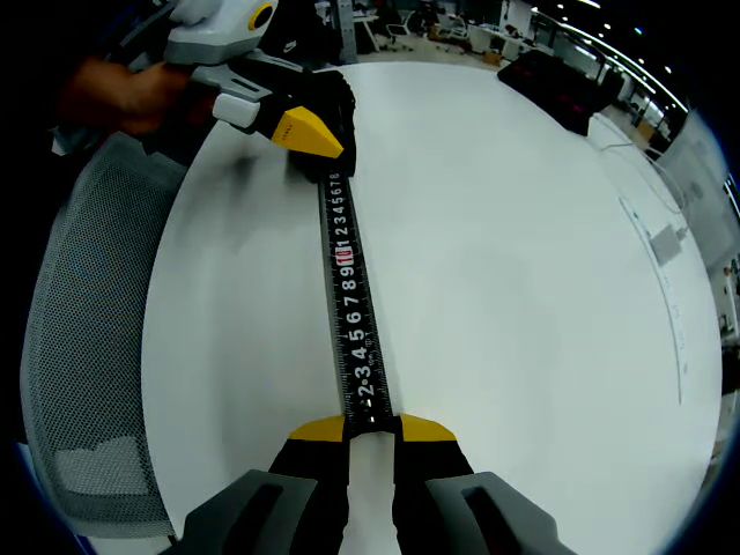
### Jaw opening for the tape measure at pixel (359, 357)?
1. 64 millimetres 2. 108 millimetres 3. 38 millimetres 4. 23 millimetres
4

